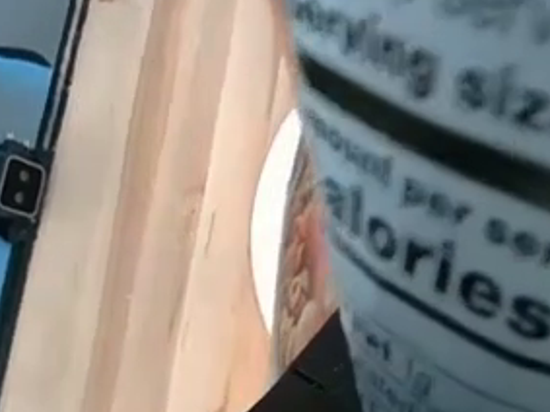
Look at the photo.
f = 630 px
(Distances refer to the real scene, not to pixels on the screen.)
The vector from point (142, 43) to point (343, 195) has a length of 22 inches.
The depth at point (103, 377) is 20 inches.
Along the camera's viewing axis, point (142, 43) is 23 inches out.
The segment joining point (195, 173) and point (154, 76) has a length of 4 inches.
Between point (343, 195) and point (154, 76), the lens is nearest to point (343, 195).
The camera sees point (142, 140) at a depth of 22 inches.
